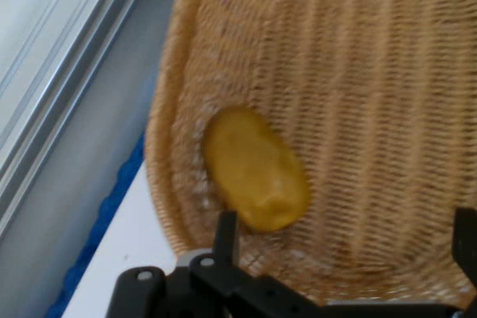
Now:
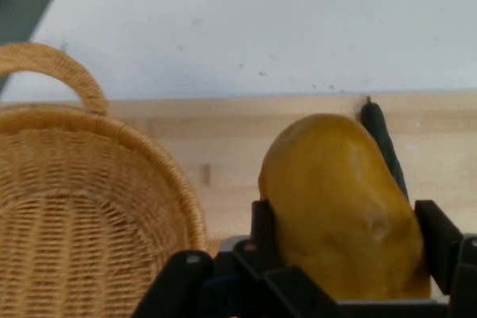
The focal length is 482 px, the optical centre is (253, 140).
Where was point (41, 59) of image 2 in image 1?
out of view
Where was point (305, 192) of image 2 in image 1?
out of view
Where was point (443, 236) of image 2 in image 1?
on the gripper
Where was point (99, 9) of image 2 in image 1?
out of view
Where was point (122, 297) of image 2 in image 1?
[450, 44]
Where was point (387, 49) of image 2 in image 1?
out of view
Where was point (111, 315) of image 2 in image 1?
[438, 58]
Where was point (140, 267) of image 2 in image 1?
[470, 18]
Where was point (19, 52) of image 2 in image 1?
out of view
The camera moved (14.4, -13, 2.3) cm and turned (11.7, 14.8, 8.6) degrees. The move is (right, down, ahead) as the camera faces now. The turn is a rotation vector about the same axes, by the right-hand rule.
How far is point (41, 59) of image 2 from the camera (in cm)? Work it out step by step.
Same point in image 1: out of view, so can't triangulate
Depth by eye: about 34.3 cm
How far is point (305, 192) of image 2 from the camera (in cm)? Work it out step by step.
Same point in image 1: out of view, so can't triangulate
Depth by eye: about 16.6 cm
